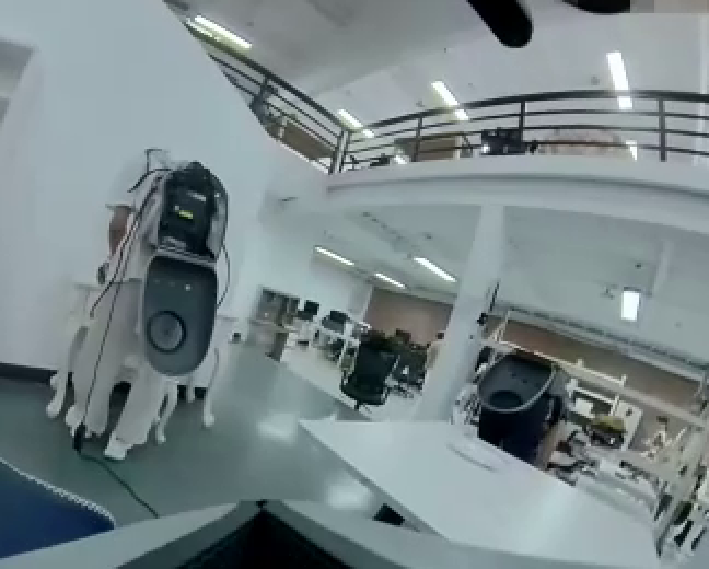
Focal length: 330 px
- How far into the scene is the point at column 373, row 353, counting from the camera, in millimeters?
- ~4528mm
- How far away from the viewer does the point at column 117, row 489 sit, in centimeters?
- ~95cm
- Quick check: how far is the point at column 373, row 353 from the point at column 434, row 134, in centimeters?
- ~296cm
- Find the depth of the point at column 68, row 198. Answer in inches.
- ~57in
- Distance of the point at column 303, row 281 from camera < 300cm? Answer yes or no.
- no
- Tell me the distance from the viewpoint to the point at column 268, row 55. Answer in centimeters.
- ~631cm
